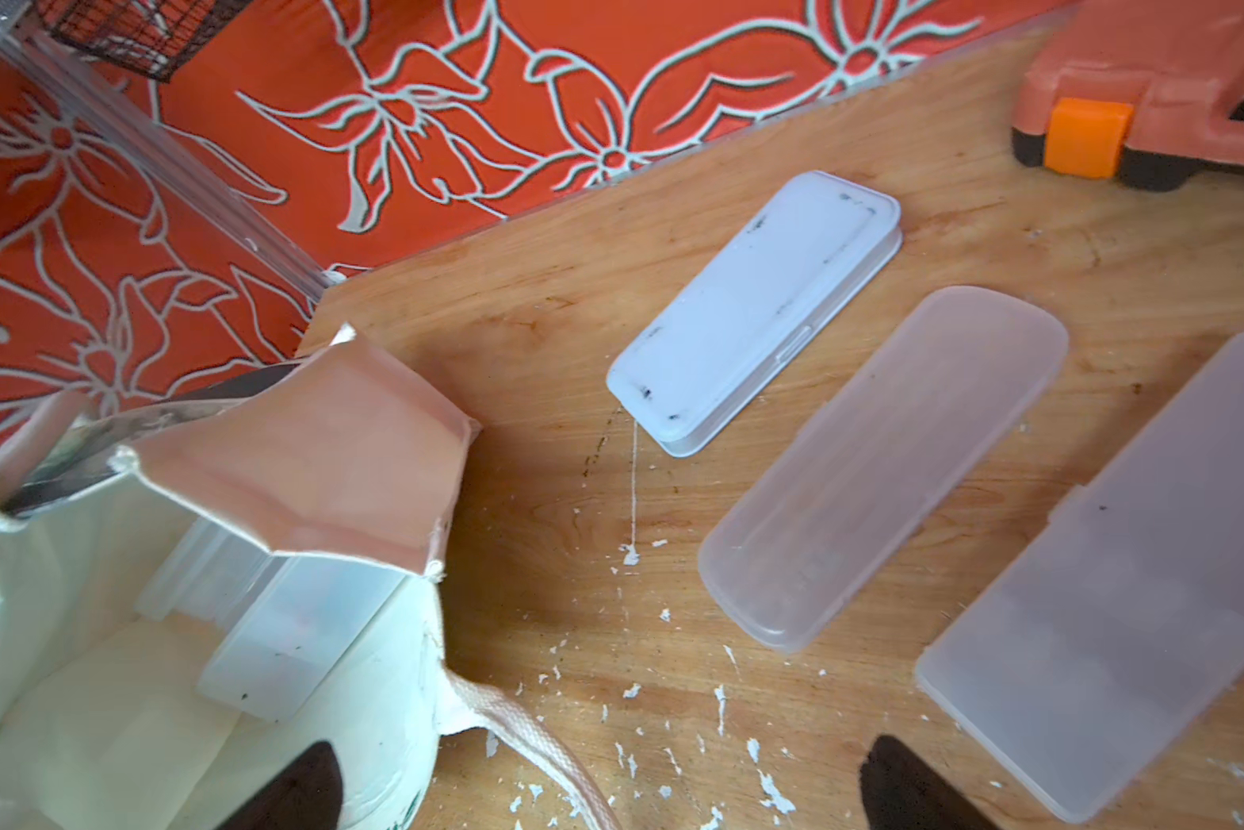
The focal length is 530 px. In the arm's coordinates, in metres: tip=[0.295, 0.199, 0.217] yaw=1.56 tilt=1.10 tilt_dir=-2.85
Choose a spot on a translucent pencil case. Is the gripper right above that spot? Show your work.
Translucent pencil case: at (295, 625)
Where the gripper would land: (825, 800)
Offset right in the image ≈ -0.331 m
Offset up in the image ≈ 0.099 m
Image right, in the arm's axes = (cos(yaw), sin(yaw)) = (cos(1.56), sin(1.56)) = (0.011, 1.000)
Image up, in the arm's axes = (-sin(yaw), cos(yaw)) = (-1.000, 0.011)
Move = offset right × image right + offset up × image up = -0.331 × (0.011, 1.000) + 0.099 × (-1.000, 0.011) = (-0.103, -0.330) m
Goal = tip + move = (0.295, 0.199) + (-0.103, -0.330) = (0.192, -0.131) m
Length of the move = √((-0.103)² + (-0.330)²) = 0.346 m
Lined up (within 0.02 m)? 0.346 ≥ 0.02, so no
